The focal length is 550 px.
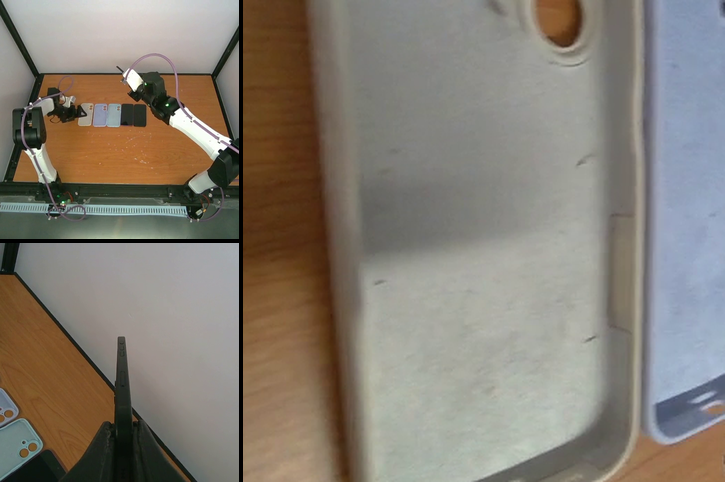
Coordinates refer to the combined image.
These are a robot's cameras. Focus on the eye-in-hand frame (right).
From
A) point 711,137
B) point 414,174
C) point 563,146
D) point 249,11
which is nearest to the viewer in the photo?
point 249,11

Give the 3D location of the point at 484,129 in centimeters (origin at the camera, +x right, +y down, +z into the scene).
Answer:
(0.0, -2.4, 11.8)

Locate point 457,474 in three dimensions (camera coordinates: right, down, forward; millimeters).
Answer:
(-6, 55, 128)

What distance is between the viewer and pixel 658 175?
0.146 m

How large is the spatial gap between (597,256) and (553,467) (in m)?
0.058

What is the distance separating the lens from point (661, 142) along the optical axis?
0.476 ft

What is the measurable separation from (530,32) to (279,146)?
6.1 centimetres

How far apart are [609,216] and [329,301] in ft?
0.250

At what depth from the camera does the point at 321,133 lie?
10.0cm

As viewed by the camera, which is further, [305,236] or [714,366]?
[714,366]

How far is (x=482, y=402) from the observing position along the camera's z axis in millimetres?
129

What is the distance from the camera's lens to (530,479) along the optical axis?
142 millimetres

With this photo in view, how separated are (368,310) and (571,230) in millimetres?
55

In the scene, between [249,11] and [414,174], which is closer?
[249,11]

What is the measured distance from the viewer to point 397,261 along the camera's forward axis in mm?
112

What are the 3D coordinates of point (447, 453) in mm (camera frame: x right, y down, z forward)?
(-8, 49, 125)

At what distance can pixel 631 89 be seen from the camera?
0.138 meters

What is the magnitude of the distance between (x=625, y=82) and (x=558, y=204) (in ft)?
0.118

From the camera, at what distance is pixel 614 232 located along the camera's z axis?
0.479ft

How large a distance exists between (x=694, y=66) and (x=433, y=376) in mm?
112

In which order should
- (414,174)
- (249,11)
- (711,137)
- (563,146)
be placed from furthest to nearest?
(711,137) → (563,146) → (414,174) → (249,11)

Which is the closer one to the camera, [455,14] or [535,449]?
[455,14]

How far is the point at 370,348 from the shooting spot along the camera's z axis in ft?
0.358
